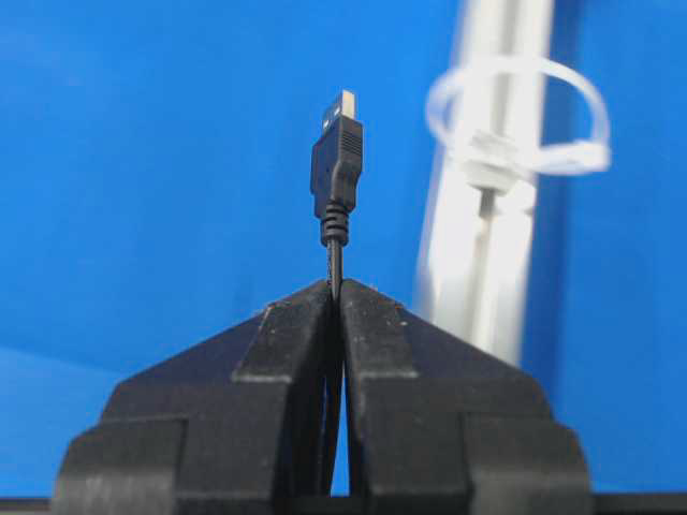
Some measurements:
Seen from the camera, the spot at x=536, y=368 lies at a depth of 0.234 metres.
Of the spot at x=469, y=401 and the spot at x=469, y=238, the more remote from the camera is the spot at x=469, y=238.
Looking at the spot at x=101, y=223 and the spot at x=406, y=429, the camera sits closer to the spot at x=406, y=429.
